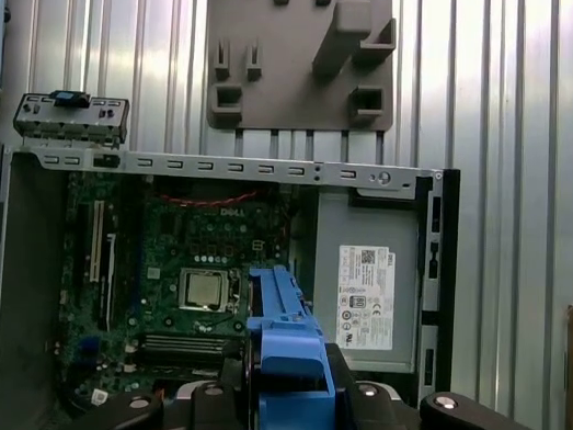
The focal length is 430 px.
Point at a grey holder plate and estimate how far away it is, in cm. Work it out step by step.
Position in the image: (291, 2)
Endpoints: (208, 31), (394, 31)
Span in the image = 394 - 208 = 186 px
Physical span ≈ 20.1 cm
Distance = focal length * physical span / span in the image = 430 * 20.1 / 186 = 46.5 cm
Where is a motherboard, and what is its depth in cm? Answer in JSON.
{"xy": [162, 249], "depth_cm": 46.4}
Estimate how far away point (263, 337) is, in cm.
12.8
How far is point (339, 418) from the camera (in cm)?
11.7
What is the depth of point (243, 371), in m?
0.132
